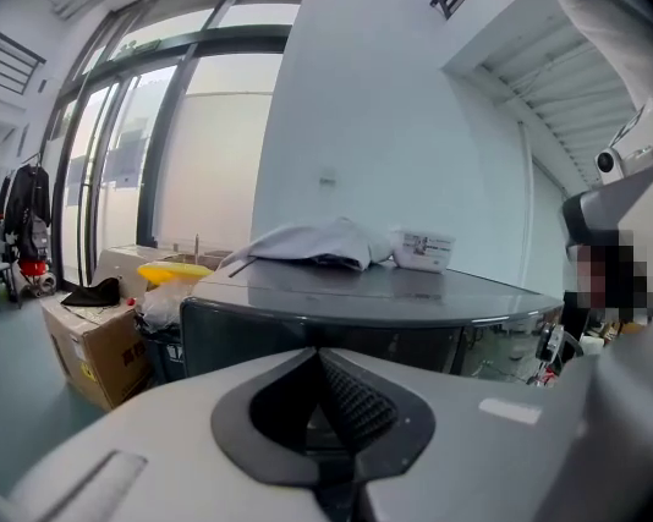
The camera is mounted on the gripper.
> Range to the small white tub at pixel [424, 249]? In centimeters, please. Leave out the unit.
40.3
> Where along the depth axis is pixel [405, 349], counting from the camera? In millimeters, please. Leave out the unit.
126
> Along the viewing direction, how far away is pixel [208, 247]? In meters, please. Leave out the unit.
1.178
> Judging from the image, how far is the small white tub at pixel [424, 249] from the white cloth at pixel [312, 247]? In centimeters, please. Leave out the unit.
27.6
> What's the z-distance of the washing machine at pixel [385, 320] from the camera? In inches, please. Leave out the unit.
4.9
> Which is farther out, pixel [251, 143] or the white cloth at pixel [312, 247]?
pixel [251, 143]
